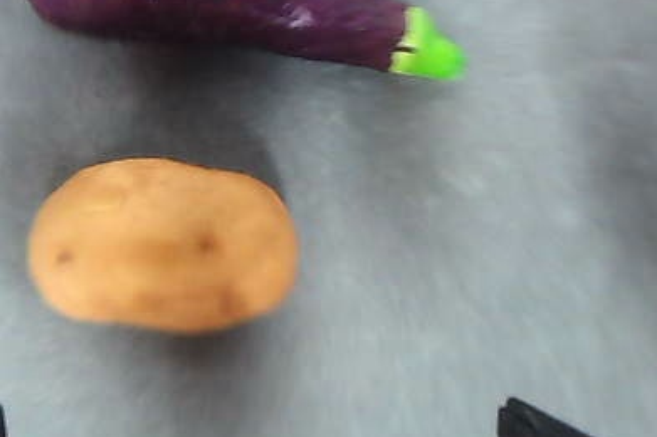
Operator: Hit the purple eggplant from its left side, as seen in the image: would it move toward the picture's middle?
Robot: Yes
Operator: Were the photo reflected across its vertical midline, where would the orange-brown potato end up, left or right?
Robot: Right
